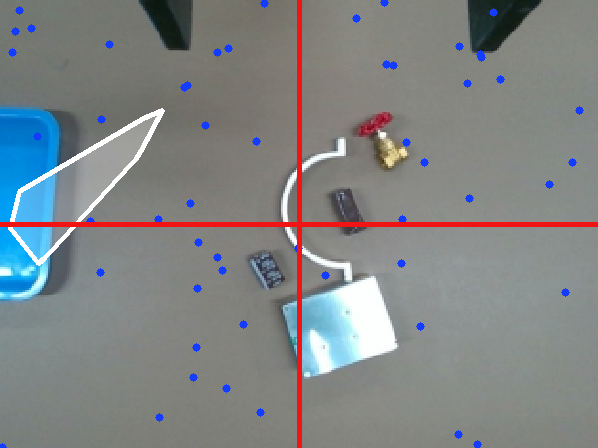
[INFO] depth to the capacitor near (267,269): 646 millimetres
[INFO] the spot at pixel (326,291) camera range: 631 millimetres
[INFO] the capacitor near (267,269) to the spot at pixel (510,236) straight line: 347 millimetres
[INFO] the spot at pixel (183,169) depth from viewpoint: 674 millimetres
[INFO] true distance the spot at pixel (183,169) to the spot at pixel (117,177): 95 millimetres
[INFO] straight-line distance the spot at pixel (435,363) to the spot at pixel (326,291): 186 millimetres
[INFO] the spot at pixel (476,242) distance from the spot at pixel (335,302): 222 millimetres
